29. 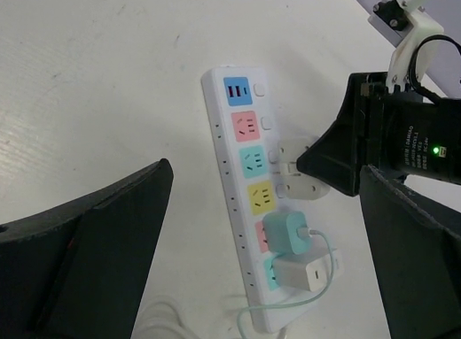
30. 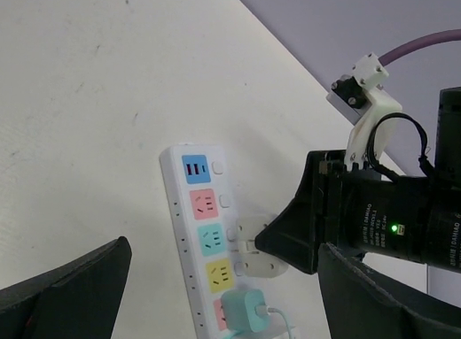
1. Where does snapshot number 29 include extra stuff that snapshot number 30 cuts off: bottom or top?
bottom
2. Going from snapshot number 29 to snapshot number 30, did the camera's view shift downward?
no
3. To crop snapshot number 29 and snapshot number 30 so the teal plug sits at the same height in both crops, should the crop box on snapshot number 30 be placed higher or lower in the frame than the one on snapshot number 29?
lower
